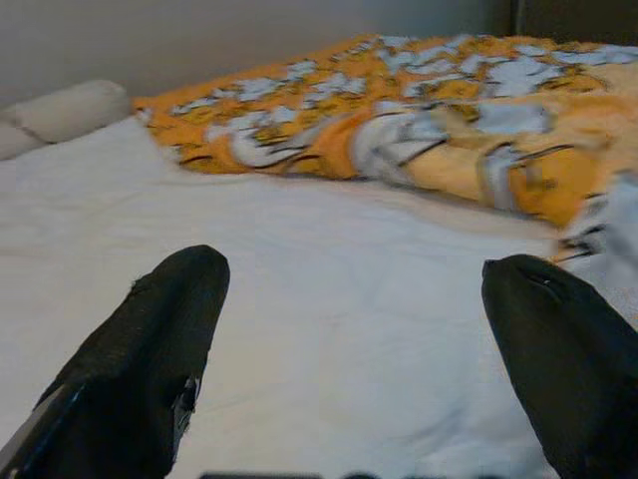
Q: Estimate how far from the lens pixel (304, 423) is.
A: Approximately 12.1 inches
Q: Distance between pixel (166, 119) and pixel (206, 229) please
A: Approximately 21.7 inches
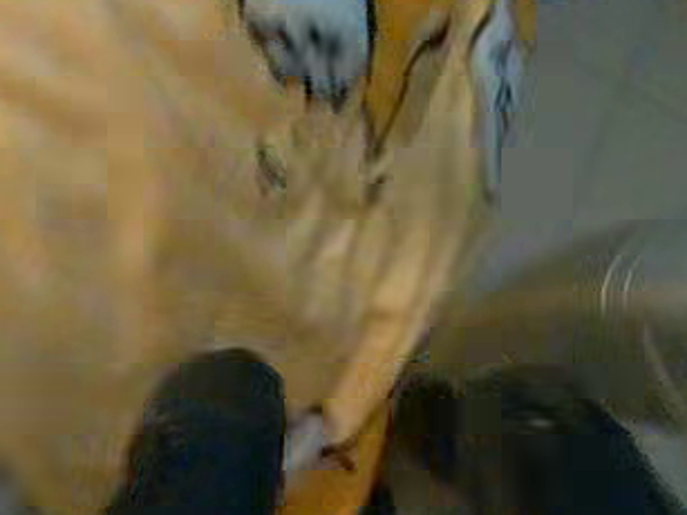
Q: Estimate how far from the lens pixel (305, 348) is.
A: Approximately 20.9 inches
Q: Distance between pixel (305, 348) and pixel (115, 137) please
A: Approximately 9.4 inches
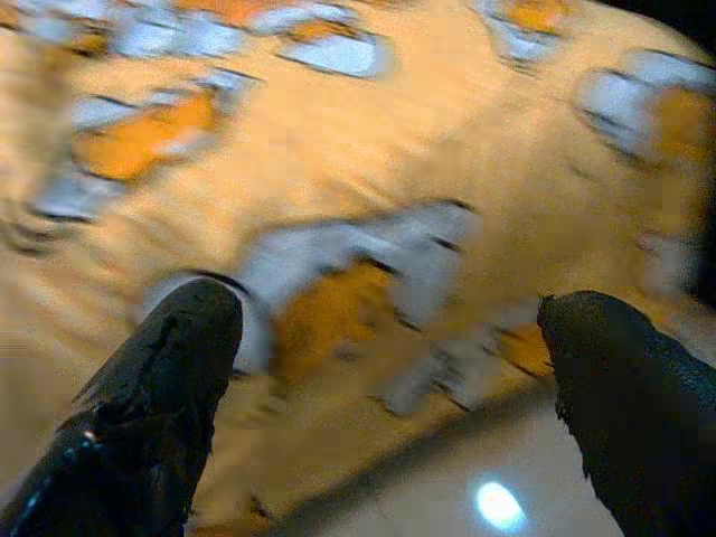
Q: Estimate how far from the lens pixel (260, 385) is.
A: Approximately 15.9 inches
Q: Distance between pixel (483, 102) and pixel (608, 57) please
A: Approximately 8.1 inches
